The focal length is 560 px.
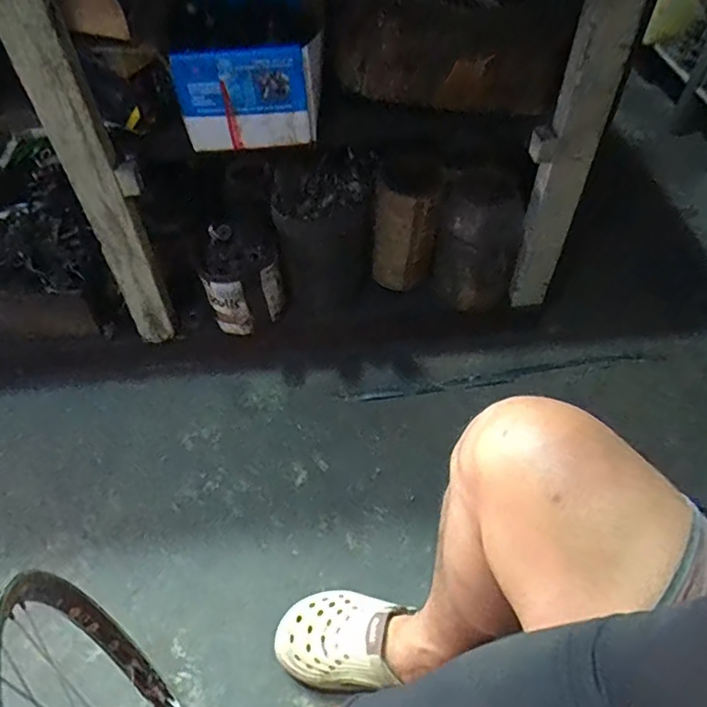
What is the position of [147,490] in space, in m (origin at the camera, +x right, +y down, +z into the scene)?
(-0.365, 0.243, 0.987)

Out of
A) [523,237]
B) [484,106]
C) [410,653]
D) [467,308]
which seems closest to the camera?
[410,653]

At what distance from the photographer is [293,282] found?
3.420 ft

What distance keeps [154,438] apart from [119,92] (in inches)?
23.27

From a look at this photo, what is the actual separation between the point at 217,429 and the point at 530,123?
30.11 inches

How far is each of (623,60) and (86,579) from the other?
43.52 inches

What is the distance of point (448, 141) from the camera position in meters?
0.988

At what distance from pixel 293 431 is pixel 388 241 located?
40.1 cm

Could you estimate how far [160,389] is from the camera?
1108 millimetres

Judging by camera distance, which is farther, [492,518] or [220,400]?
[220,400]

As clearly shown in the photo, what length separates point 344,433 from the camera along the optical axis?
1050 mm

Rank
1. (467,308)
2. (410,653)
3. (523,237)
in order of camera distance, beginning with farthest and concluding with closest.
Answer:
(467,308) → (523,237) → (410,653)

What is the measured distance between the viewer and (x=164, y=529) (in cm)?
94.3

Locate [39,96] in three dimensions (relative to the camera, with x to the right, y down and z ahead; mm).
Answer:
(-407, -333, 722)

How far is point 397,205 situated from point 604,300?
0.577 m

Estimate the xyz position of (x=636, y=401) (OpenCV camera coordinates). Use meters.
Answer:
(0.552, 0.094, 1.086)

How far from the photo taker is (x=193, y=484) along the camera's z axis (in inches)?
38.88

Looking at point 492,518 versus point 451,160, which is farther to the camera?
point 451,160

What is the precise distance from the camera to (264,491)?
38.10 inches

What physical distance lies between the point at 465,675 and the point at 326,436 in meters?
0.665

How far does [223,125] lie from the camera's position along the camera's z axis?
2.671ft

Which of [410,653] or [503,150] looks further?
[503,150]

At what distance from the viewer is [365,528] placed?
93.6 cm
